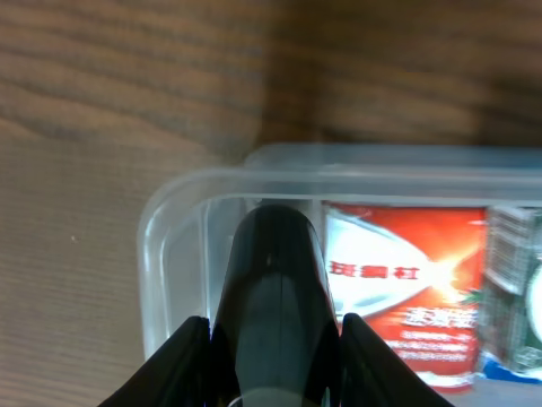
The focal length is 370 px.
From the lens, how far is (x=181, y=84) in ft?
0.558

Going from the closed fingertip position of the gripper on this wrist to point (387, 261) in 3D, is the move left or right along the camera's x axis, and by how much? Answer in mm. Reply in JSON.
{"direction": "right", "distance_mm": 49}

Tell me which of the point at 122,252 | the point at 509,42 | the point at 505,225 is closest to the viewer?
the point at 505,225

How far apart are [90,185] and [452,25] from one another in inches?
7.33

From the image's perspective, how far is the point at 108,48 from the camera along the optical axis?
6.58 inches

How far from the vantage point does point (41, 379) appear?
23.4 centimetres

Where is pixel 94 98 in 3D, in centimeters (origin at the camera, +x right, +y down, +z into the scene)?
(-8.5, -5.0, 17.5)

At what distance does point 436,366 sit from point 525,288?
57mm

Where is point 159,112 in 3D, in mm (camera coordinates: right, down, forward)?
(-53, -44, 175)

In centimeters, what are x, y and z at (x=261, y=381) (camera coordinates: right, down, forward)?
(-0.2, 3.6, 7.3)

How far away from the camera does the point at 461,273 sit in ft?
0.478

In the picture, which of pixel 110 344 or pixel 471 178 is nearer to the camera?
pixel 471 178

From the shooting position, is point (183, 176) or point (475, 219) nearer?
point (475, 219)

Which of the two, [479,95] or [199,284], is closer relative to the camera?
[479,95]

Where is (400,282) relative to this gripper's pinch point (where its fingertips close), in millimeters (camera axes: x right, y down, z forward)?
(55, -2, 54)

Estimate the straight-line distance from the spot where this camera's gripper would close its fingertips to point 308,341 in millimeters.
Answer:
20

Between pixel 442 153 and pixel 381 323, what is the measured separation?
8.2 cm

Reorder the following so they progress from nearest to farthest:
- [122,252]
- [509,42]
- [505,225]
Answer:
[505,225]
[509,42]
[122,252]

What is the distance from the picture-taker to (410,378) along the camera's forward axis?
0.062 m

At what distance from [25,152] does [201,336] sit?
0.525 feet

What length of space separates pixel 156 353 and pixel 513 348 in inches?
5.04

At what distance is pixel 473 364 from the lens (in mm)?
161

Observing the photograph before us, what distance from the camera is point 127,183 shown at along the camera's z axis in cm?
18.7

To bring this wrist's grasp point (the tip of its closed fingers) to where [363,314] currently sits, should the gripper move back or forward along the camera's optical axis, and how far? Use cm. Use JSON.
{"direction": "forward", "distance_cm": 6.1}

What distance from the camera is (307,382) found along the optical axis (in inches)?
2.87

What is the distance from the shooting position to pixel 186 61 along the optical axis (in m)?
0.167

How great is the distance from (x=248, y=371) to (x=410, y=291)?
0.097 meters
